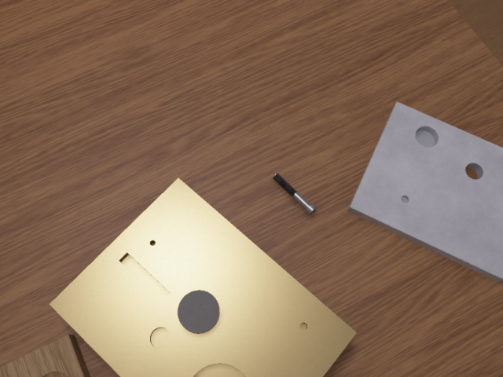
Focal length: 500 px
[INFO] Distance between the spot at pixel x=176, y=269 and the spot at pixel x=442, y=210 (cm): 26.0
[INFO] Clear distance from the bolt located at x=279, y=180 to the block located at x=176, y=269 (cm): 6.3
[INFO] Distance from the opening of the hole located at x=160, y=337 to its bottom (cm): 0.5
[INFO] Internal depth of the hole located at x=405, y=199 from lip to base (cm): 0.4
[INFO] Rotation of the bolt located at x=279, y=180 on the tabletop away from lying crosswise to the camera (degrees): 46
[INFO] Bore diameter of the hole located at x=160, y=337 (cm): 1.7
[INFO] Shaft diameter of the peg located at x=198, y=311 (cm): 3.4
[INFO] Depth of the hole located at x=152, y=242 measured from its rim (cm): 0.9
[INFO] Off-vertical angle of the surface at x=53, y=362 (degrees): 90
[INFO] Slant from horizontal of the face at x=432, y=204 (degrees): 0
